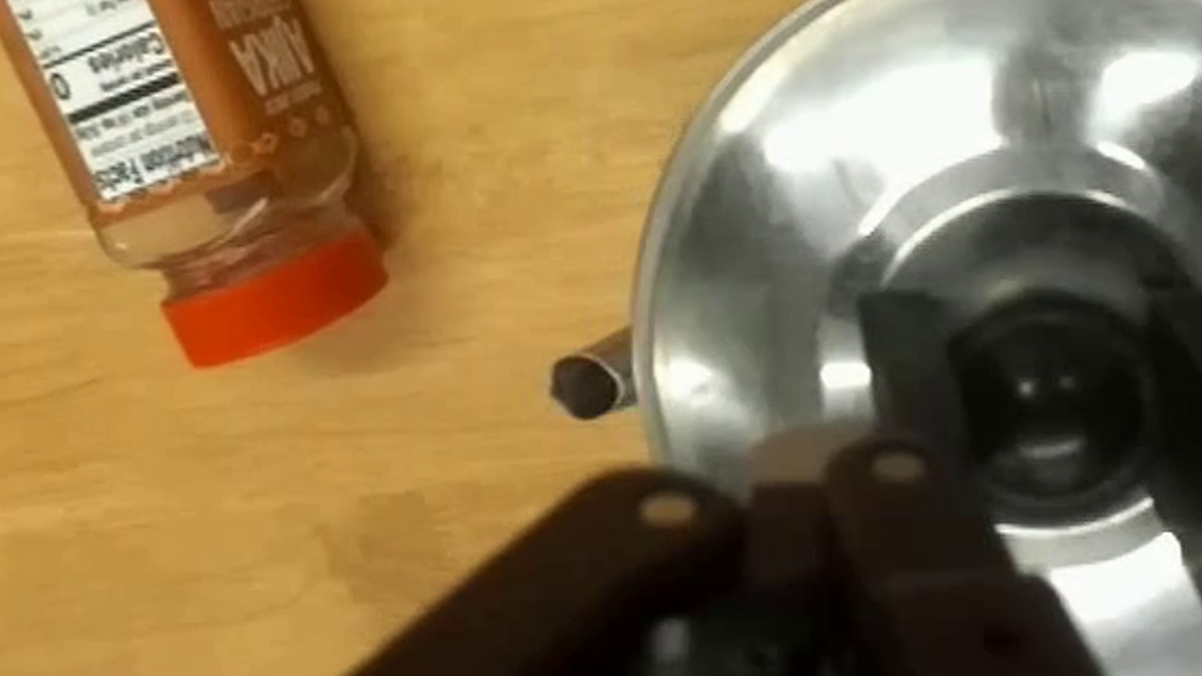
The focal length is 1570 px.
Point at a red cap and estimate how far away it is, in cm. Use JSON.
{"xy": [228, 322], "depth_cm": 30.7}
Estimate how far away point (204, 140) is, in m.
0.296
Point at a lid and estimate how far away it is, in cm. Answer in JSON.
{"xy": [1067, 112], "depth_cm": 17.5}
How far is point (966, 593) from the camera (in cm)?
10.2
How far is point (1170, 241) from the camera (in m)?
0.175
